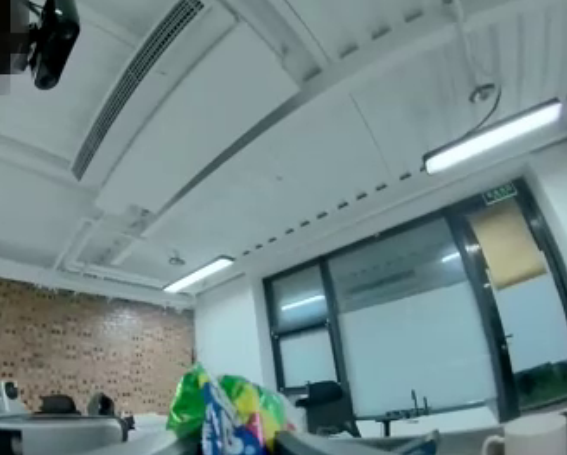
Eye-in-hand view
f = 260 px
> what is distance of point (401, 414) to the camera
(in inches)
Around 83.5 in
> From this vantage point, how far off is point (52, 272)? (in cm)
Around 253.5 cm
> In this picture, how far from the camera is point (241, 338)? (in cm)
Around 329.8 cm
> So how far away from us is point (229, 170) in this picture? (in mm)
Around 1936 mm
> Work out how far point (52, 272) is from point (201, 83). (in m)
Around 3.028 m
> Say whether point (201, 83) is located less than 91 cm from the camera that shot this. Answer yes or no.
No
